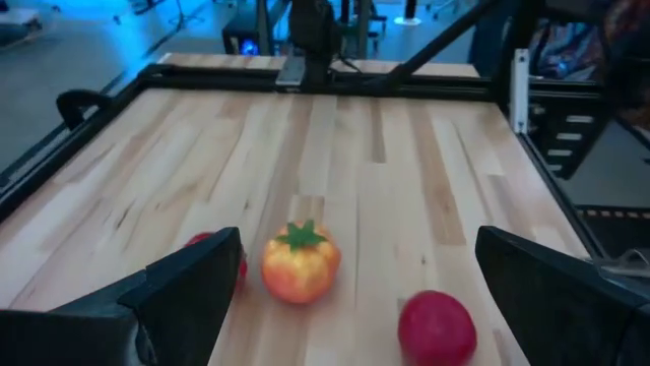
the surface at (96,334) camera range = 2 inches
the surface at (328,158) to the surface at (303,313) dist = 10 inches
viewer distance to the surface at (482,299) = 13 inches
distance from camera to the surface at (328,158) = 20 inches
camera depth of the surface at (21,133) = 81 inches
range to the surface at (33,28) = 126 inches
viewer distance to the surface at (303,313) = 13 inches
